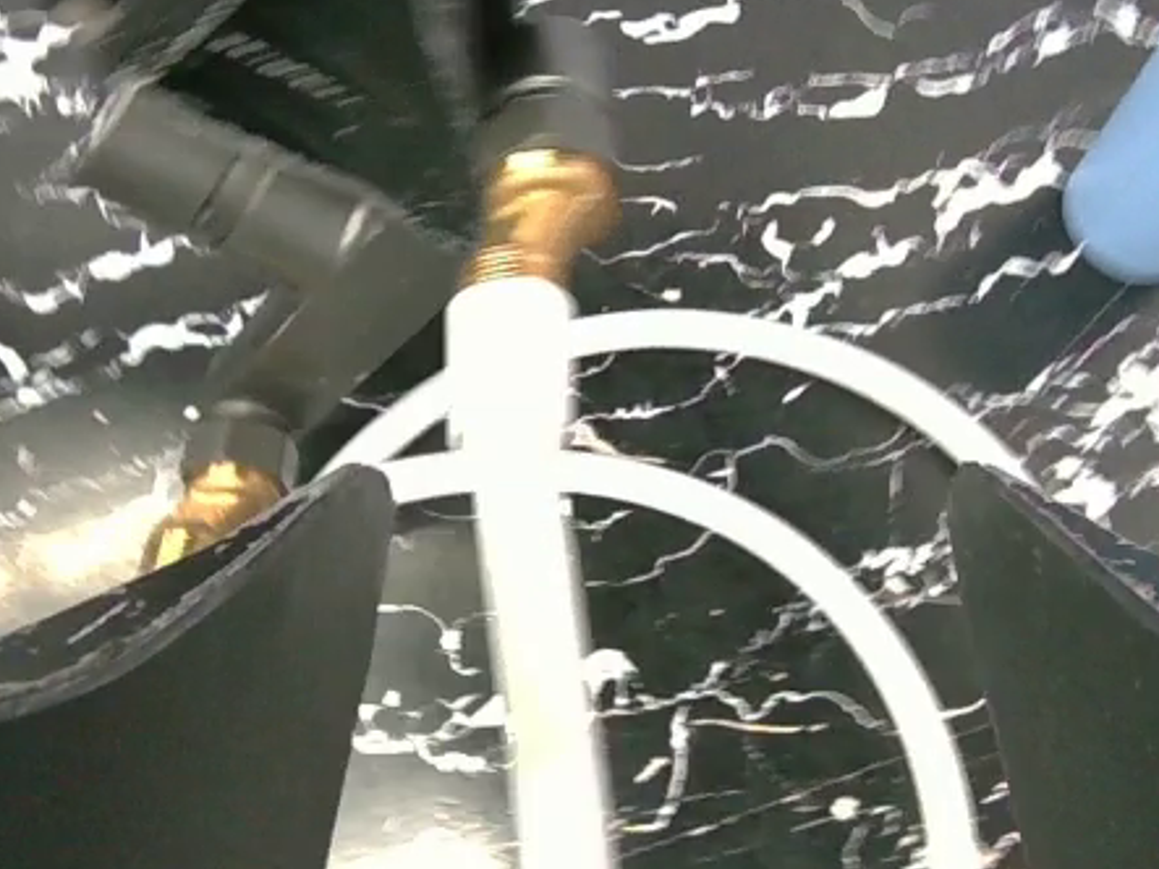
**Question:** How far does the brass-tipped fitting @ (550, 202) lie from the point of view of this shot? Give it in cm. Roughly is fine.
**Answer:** The estimated depth of the brass-tipped fitting @ (550, 202) from the camera is 20 cm.

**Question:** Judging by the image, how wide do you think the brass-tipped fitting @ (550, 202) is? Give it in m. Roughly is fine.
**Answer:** The real-world width of the brass-tipped fitting @ (550, 202) is close to 0.03 m.

